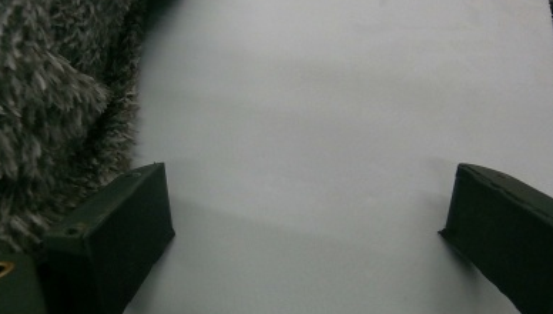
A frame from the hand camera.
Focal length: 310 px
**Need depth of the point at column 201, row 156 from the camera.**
11.5 cm.

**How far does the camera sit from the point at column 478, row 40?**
13.3 cm.

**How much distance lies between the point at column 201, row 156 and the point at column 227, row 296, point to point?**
4.9 cm.

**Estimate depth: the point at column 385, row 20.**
14.1 cm.

